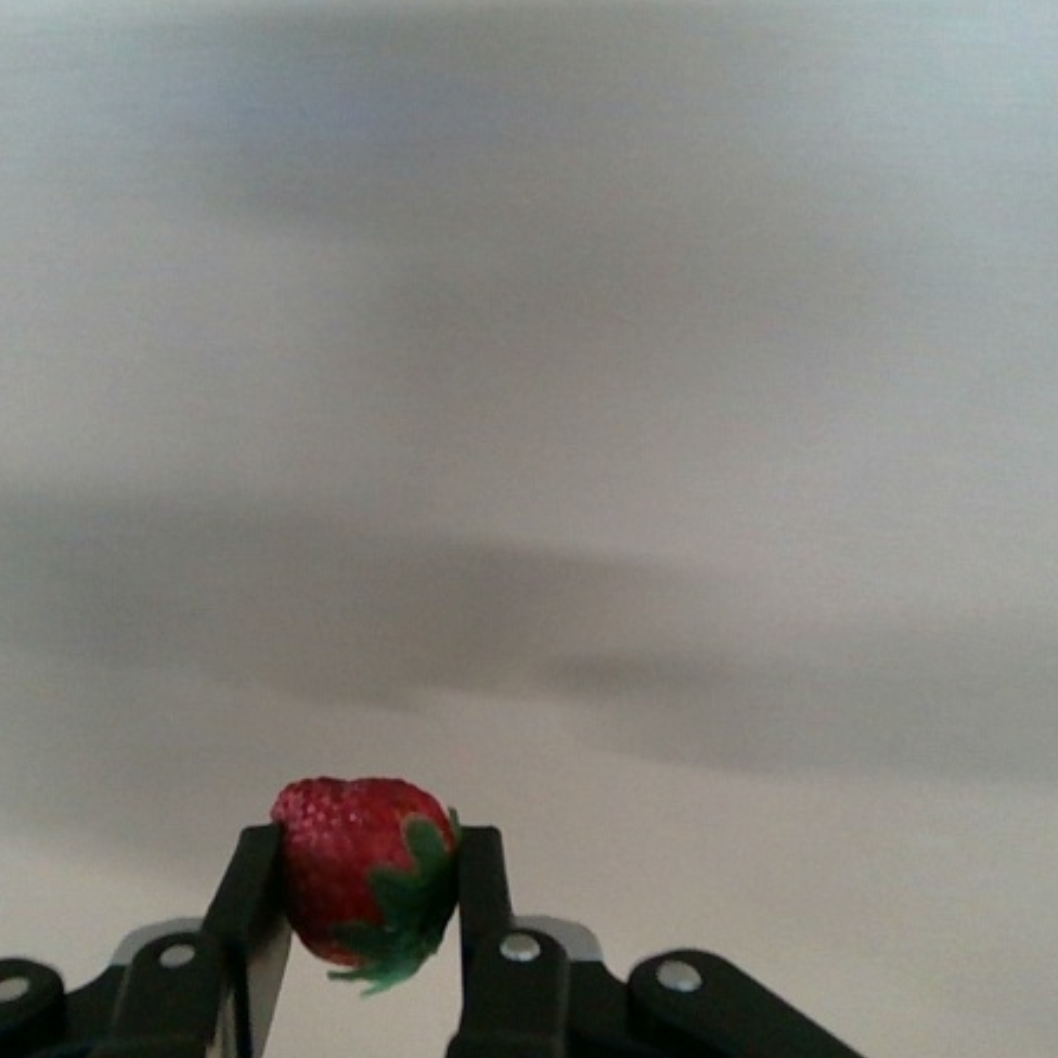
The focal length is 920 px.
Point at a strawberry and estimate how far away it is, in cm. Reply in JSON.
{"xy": [370, 843], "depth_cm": 14.3}
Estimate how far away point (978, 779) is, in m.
0.197
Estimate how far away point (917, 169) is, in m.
0.148
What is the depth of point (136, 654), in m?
0.251
